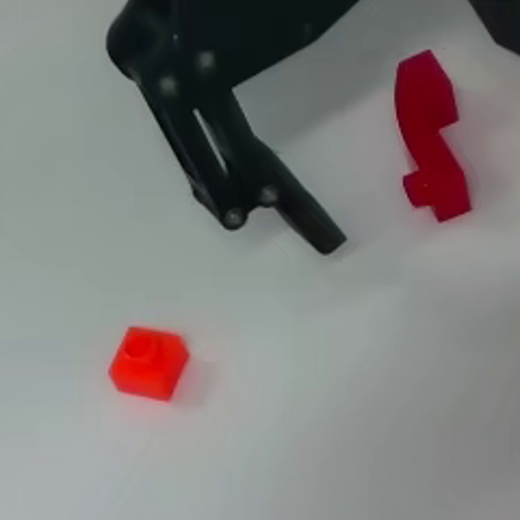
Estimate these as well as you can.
<question>need width of the small red block near (x=148, y=365)
Reply in plain English.</question>
<answer>Around 1.8cm, I'd say.</answer>
<question>Quick one: depth of the small red block near (x=148, y=365)? Reply in plain English.</question>
<answer>Approximately 34.3cm.</answer>
